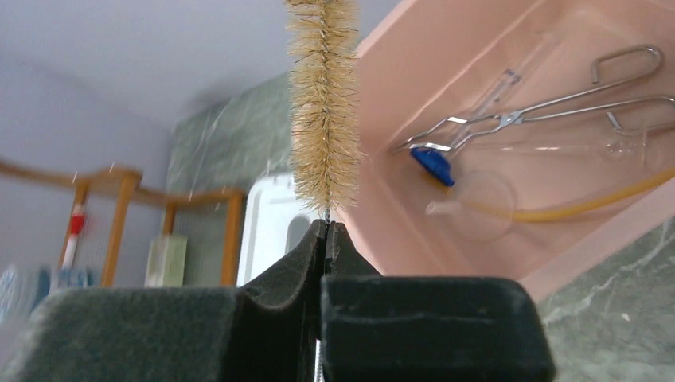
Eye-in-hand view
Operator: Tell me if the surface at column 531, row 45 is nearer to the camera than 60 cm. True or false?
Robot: true
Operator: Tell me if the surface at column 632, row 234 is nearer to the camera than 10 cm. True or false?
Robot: false
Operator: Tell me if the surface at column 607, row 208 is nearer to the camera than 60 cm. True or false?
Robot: true
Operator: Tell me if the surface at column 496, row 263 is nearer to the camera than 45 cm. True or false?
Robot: true
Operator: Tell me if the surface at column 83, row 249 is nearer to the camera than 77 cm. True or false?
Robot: true
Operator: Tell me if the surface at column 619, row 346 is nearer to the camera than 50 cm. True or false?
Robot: true
